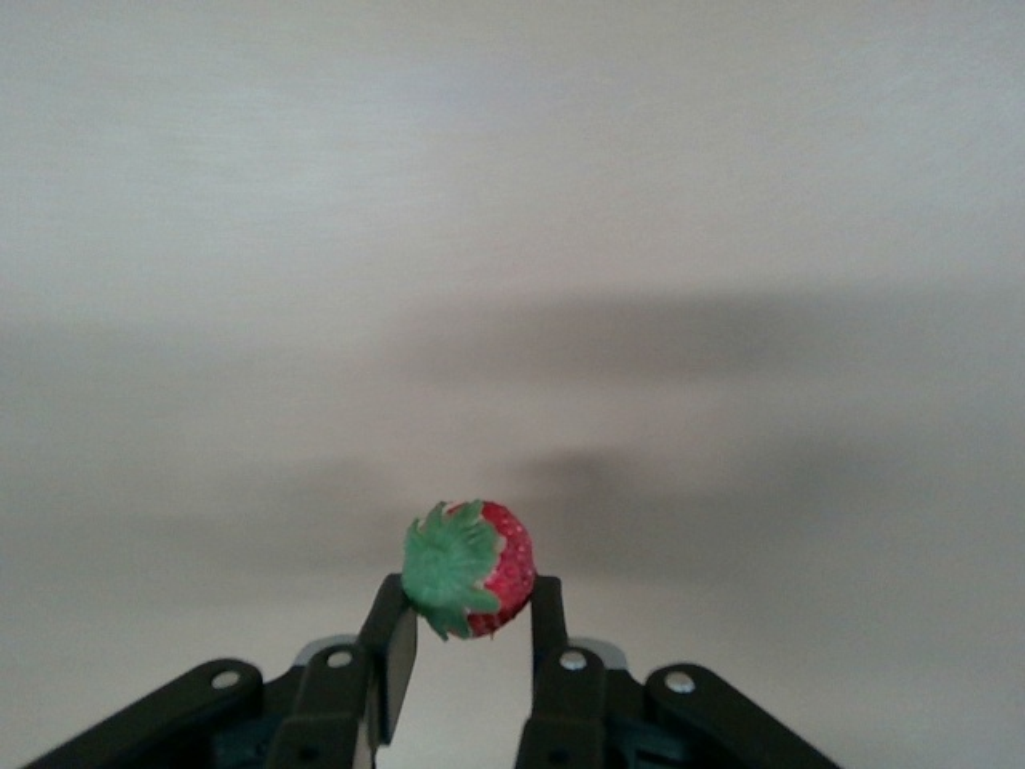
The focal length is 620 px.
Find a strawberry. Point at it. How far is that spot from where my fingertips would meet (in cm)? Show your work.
Where the fingertips would meet: pixel (475, 612), depth: about 16.4 cm
Strawberry: pixel (468, 569), depth: about 14.1 cm
Ahead = object depth - fingertip depth = 14.1 - 16.4 = -2.3 cm
Right of the fingertips: about 0.0 cm
Down from the fingertips: about -1.8 cm
Straight-line distance = sqrt(ahead^2 + right^2 + down^2) = sqrt((-2.3)^2 + 0.0^2 + (-1.8)^2) = 2.9 cm
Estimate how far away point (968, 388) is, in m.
0.22
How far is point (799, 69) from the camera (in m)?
0.20
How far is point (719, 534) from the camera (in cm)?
23.7
